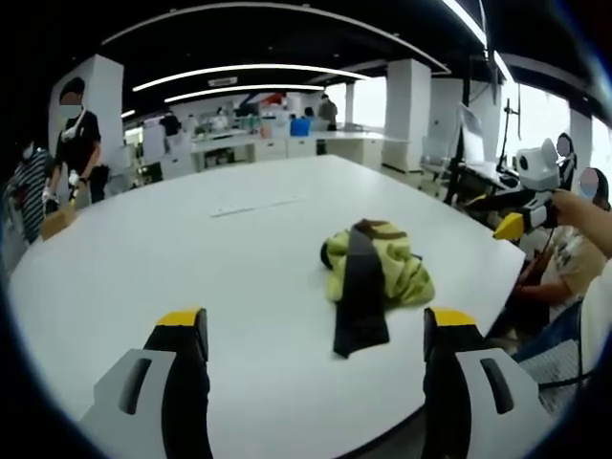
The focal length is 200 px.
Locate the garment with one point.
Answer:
(371, 276)

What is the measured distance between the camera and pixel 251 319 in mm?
249

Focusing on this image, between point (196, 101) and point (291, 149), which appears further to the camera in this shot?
point (196, 101)

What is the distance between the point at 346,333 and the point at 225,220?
16.41 inches

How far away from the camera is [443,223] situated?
0.50m

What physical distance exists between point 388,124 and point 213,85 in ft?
15.68

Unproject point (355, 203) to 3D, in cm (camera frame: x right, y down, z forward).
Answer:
(12.4, -7.0, 60.2)

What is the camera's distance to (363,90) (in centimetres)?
459.3

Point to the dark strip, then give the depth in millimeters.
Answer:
[360, 310], 241 millimeters

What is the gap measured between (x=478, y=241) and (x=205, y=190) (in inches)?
37.18

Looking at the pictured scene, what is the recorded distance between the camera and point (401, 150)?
11.652 ft

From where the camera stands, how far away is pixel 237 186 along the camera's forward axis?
735mm

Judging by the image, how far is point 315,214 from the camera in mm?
531

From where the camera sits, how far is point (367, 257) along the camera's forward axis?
252 millimetres

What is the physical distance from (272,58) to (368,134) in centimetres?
309.5

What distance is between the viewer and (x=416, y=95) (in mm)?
3027

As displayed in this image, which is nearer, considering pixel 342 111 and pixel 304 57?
pixel 304 57

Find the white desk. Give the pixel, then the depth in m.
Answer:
[191,259], 0.354 m

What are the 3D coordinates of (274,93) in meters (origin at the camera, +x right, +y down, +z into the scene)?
(-1.207, -4.091, 5.190)

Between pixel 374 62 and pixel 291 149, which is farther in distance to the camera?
pixel 374 62
